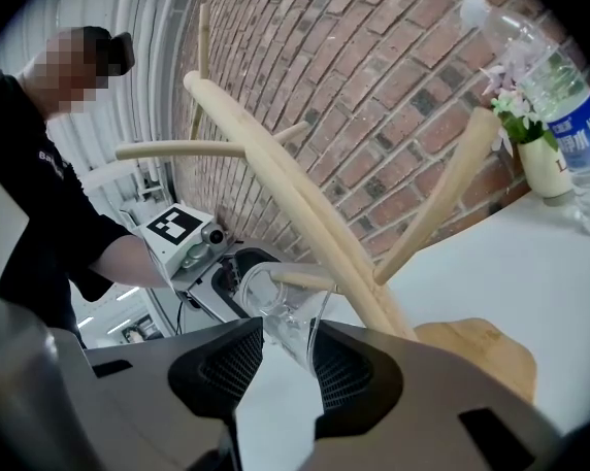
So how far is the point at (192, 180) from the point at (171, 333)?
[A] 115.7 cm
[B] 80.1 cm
A
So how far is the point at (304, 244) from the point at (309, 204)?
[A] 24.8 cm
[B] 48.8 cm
B
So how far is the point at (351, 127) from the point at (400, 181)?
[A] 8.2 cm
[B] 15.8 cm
B
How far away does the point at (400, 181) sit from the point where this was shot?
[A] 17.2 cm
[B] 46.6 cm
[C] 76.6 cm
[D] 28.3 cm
D
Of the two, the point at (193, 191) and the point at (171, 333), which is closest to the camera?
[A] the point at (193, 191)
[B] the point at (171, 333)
B
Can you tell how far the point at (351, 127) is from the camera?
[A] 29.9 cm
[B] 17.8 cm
A
